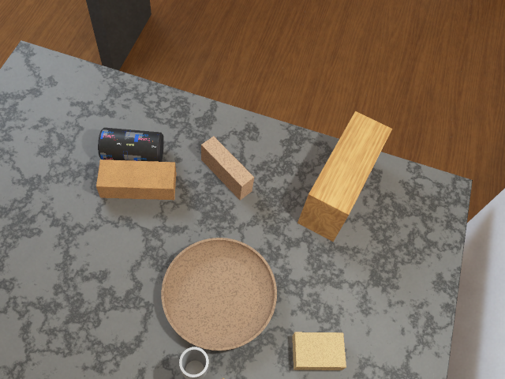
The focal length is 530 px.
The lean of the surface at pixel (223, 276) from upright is 90°.
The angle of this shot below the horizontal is 62°.
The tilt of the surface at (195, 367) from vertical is 90°.
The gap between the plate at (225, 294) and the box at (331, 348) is 0.05 meters.
